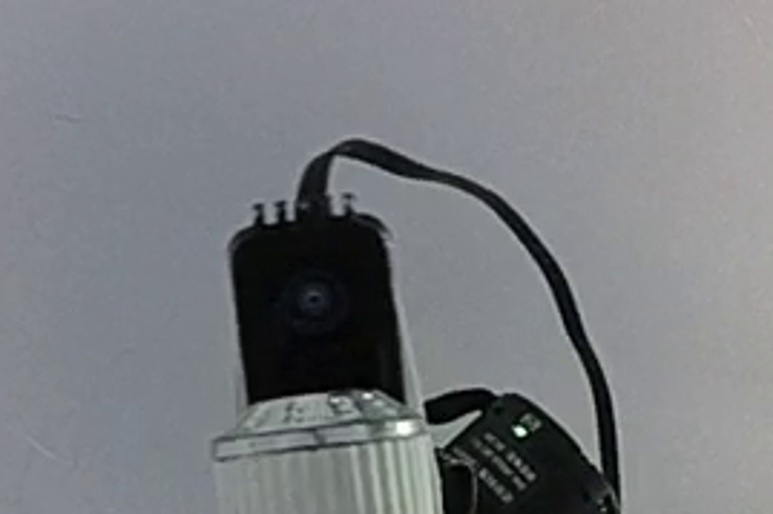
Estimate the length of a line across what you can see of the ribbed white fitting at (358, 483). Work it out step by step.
True span ≈ 3.6 cm
Edges: (222, 502), (435, 473)
Apparent span = sqrt((435 - 222)^2 + (502 - 473)^2) = 215 px
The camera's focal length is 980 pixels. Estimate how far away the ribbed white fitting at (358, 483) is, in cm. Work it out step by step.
Distance = focal length * true span / apparent span = 980 * 3.6 / 215 = 16.4 cm
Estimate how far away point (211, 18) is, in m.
0.688
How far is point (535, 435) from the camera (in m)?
0.296
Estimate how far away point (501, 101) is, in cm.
71.1
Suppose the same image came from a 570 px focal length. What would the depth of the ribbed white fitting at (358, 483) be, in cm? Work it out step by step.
Distance = focal length * true span / apparent span = 570 * 3.6 / 215 = 9.5 cm
